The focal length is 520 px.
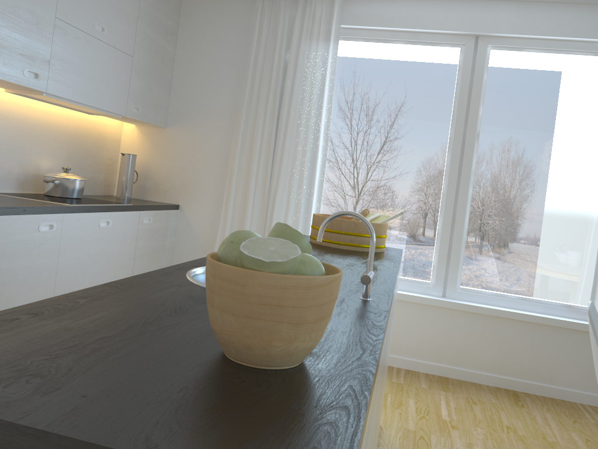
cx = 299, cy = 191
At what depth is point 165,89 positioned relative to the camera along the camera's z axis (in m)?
4.12

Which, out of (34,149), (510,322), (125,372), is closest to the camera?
(125,372)

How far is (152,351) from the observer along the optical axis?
0.74 meters

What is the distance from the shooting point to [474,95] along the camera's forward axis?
3.74 metres

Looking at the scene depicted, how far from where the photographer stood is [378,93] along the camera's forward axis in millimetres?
3927

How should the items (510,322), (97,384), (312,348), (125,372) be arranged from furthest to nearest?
(510,322), (312,348), (125,372), (97,384)

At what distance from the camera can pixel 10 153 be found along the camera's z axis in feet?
10.3

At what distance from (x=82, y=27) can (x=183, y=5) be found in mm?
1303

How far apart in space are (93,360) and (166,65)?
371 centimetres

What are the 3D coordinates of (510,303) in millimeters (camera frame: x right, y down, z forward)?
(1500, 788, 3662)

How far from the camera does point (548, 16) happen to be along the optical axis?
359 cm

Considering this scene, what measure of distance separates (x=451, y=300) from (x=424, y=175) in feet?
3.02

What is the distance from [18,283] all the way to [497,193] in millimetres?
3081

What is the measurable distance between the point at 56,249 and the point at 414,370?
254 cm

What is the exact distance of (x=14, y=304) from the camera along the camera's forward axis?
2524 mm

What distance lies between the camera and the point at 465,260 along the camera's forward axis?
3767 millimetres

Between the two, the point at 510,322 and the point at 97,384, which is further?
the point at 510,322

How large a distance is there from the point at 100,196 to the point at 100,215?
866mm

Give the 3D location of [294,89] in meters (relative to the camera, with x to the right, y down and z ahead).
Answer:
(-0.03, -0.77, 3.88)

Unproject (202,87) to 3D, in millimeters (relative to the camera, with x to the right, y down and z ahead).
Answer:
(-774, -831, 4140)

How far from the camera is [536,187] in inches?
145

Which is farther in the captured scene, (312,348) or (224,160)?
(224,160)

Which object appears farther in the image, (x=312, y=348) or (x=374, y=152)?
(x=374, y=152)
